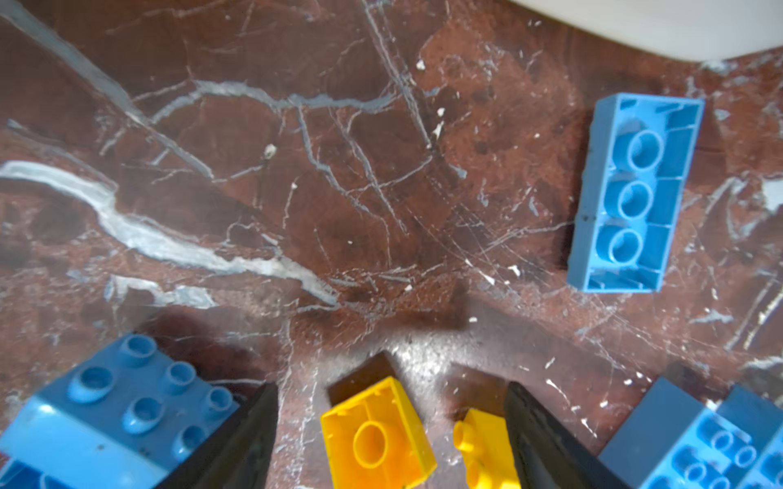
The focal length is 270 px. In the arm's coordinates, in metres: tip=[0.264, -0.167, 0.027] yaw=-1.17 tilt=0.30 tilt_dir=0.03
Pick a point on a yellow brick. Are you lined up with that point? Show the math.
Yellow brick: pixel (377, 432)
Spot straight below the gripper: (384, 378)
Offset right in the picture ≈ -0.004 m
Offset up in the picture ≈ -0.017 m
Picture right, in the arm's axes = (cos(yaw), sin(yaw)) = (cos(-1.17), sin(-1.17)) = (0.390, -0.921)
Picture up, in the arm's axes = (-sin(yaw), cos(yaw)) = (0.921, 0.390)
Move = offset right * picture right + offset up * picture up = -0.004 * (0.390, -0.921) + (-0.017) * (0.921, 0.390) = (-0.017, -0.003) m
New position = tip + move = (0.264, -0.167) + (-0.017, -0.003) = (0.247, -0.170) m
Distance to move = sqrt((-0.017)^2 + (-0.003)^2) = 0.017 m
Lined up (within 0.02 m)? 0.017 < 0.02, so yes
